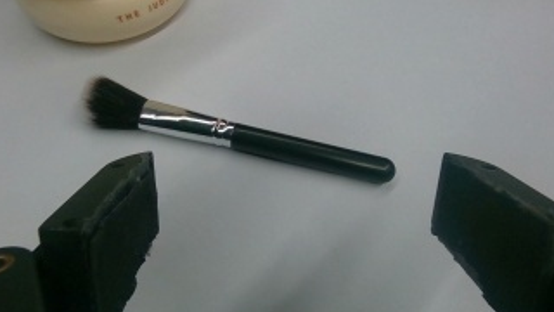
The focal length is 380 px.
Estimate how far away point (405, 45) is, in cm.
21.9
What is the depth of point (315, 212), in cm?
16.1
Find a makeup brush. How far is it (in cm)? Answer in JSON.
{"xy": [122, 110], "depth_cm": 17.9}
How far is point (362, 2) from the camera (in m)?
0.240
